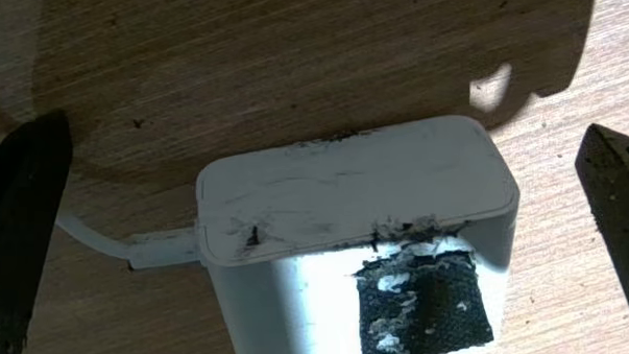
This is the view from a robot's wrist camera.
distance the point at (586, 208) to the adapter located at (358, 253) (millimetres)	86
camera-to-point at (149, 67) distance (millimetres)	126
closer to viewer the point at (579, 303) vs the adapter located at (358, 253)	adapter located at (358, 253)
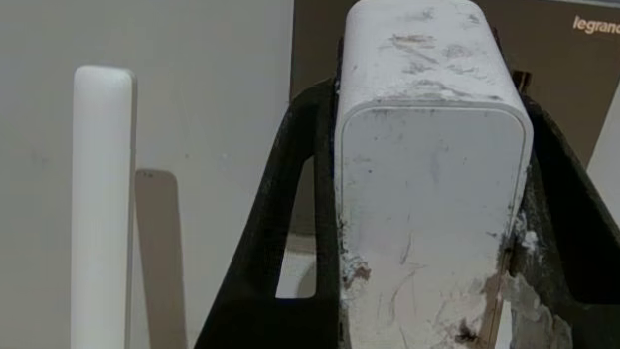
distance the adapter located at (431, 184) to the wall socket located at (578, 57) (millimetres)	101
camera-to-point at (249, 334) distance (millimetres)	78
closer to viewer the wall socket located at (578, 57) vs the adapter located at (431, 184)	adapter
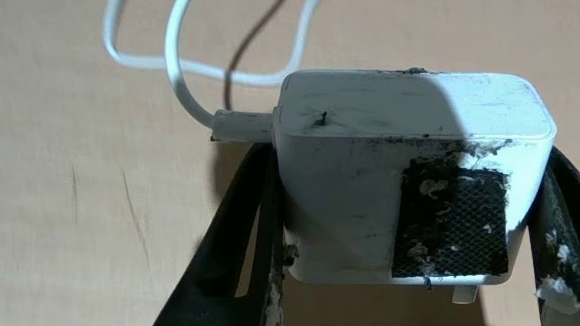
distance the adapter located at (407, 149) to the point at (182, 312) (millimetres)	51
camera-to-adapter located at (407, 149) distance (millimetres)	97
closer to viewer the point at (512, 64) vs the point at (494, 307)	point at (494, 307)
